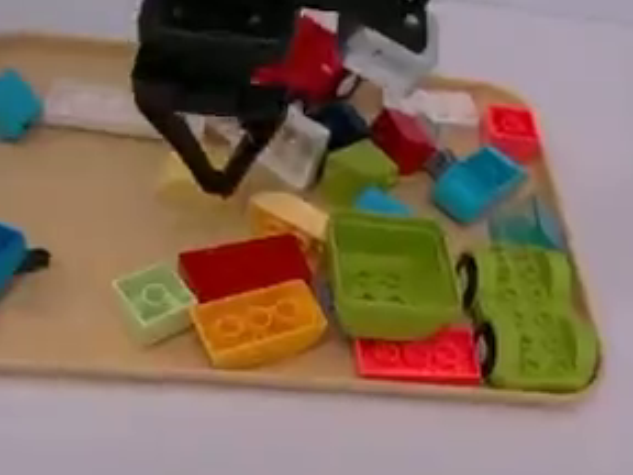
1. Which image direction, right or left, takes a centred tool toward the light green block at (154, 300)?
Left.
2. To find the light green block at (154, 300) in a copy of this photo flipped top-to-bottom, should you look on the right or left?
Left.
3. After turning this image 90 degrees to the left, is the wooden tray at (71, 185) in the bottom or top half?
Bottom.
